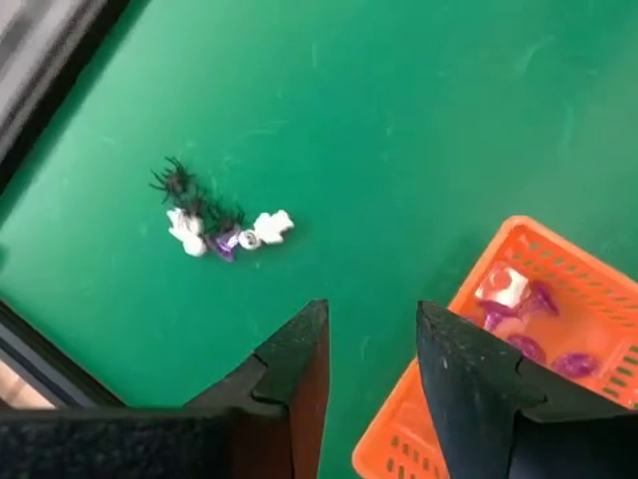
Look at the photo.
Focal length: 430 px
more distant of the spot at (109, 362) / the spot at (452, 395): The spot at (109, 362)
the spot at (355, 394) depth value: 10.6 inches
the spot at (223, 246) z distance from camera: 11.5 inches
